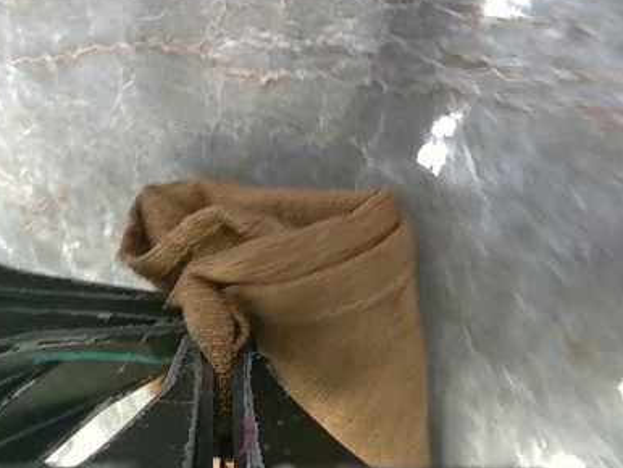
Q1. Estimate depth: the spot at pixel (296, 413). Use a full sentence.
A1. The camera sees the spot at pixel (296, 413) at a depth of 9.7 centimetres.

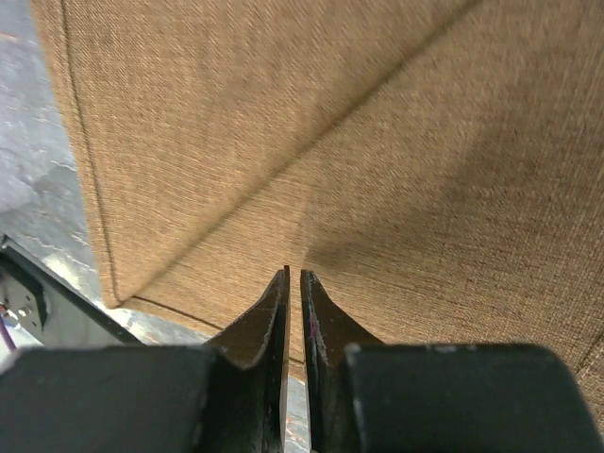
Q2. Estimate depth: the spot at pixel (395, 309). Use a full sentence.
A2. The camera sees the spot at pixel (395, 309) at a depth of 15.1 centimetres.

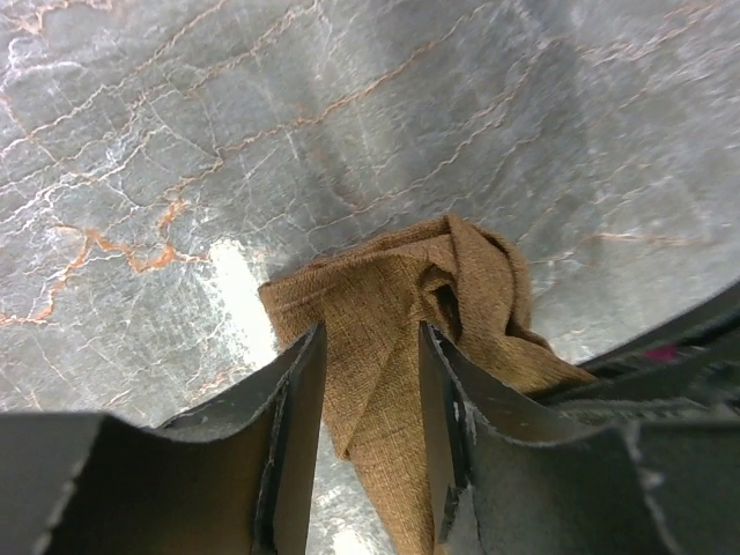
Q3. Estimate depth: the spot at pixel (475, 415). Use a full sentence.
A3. The camera sees the spot at pixel (475, 415) at a depth of 7.9 centimetres.

